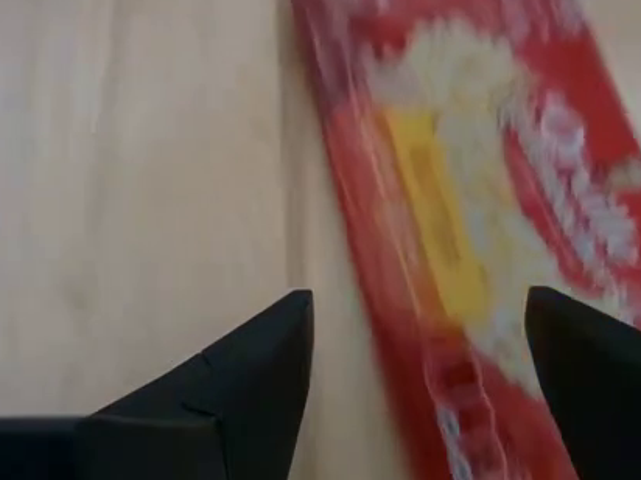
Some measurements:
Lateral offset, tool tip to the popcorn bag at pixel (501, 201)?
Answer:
Right by 2.6 cm.
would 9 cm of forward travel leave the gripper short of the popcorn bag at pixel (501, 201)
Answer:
No.
